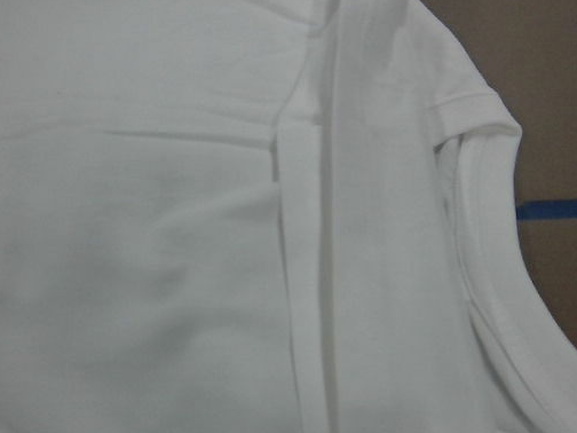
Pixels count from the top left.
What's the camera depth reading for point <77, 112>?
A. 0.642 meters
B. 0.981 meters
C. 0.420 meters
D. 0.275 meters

D

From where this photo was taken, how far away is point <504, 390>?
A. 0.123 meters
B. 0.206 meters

B

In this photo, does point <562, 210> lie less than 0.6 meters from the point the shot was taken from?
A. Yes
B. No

A

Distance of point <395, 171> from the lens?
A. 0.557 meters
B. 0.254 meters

B

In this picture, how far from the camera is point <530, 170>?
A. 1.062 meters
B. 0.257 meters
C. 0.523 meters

B

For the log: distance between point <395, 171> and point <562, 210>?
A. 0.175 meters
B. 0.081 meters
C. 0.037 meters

B

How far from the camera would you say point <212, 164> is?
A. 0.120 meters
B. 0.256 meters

B

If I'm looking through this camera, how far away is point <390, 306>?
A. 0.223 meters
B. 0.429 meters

A

